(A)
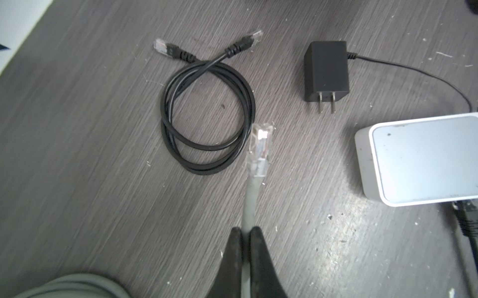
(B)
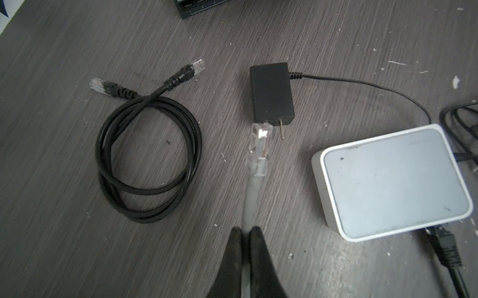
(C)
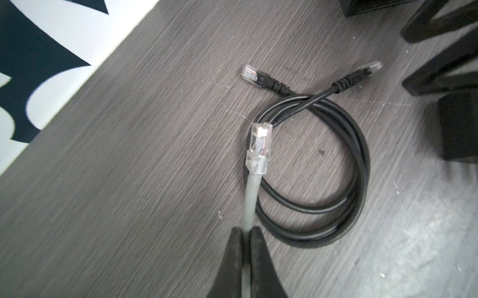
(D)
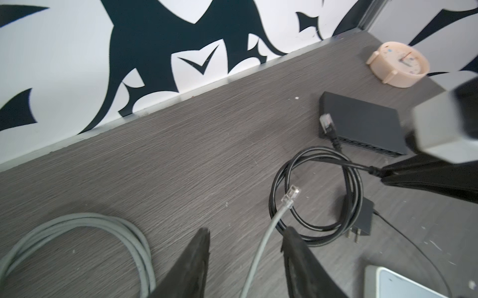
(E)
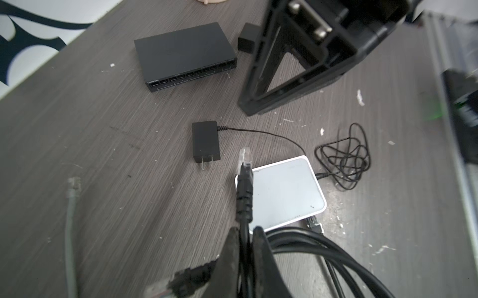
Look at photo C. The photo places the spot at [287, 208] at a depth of 0.14 m.
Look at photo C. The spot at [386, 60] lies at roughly 0.16 m from the camera.
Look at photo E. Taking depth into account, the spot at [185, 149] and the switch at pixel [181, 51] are 0.17 m apart.
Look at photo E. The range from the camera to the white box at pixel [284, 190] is 0.21 m.
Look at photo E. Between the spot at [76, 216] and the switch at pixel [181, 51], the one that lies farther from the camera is the switch at pixel [181, 51].
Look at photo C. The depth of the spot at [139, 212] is 0.15 m.
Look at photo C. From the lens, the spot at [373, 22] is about 0.17 m away.
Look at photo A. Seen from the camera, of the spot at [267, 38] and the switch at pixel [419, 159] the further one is the spot at [267, 38].
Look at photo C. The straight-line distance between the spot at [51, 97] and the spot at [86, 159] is 0.11 m.
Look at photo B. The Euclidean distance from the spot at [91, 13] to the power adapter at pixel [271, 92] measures 0.24 m.
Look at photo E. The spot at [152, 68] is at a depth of 0.28 m.
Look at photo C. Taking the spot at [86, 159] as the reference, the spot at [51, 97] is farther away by 0.04 m.
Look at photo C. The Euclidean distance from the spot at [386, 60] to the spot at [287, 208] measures 0.16 m.
